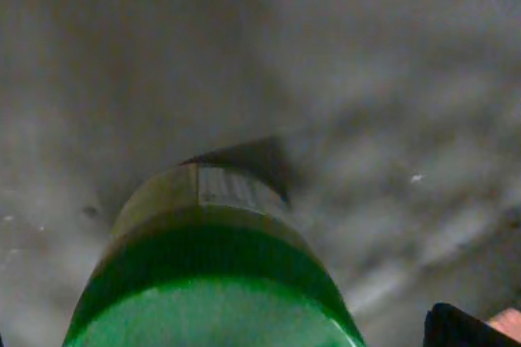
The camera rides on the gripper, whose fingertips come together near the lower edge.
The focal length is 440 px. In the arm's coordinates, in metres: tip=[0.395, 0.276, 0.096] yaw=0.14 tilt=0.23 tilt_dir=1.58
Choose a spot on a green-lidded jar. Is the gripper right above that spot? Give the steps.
Green-lidded jar: pixel (212, 335)
Spot straight below the gripper: (211, 331)
Gap right in the image ≈ -0.001 m
Gap up in the image ≈ 0.010 m
Image right, in the arm's axes = (cos(yaw), sin(yaw)) = (cos(0.14), sin(0.14)) = (0.990, 0.140)
Image up, in the arm's axes = (-sin(yaw), cos(yaw)) = (-0.140, 0.990)
Move = gap right × image right + gap up × image up = -0.001 × (0.990, 0.140) + 0.010 × (-0.140, 0.990) = (-0.002, 0.010) m
Target = tip + move = (0.395, 0.276) + (-0.002, 0.010) = (0.393, 0.286) m
Distance to move = √((-0.002)² + 0.010²) = 0.010 m
Lined up (within 0.02 m)? 0.010 < 0.02, so yes
